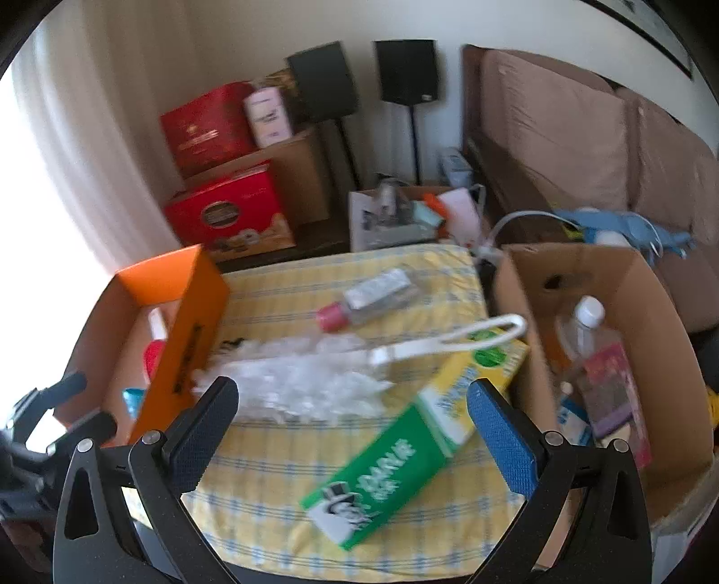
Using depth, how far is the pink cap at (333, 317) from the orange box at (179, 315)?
About 7.0 in.
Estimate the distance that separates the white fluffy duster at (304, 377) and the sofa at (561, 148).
About 35.0 in.
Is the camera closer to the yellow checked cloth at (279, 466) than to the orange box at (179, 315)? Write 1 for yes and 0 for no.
1
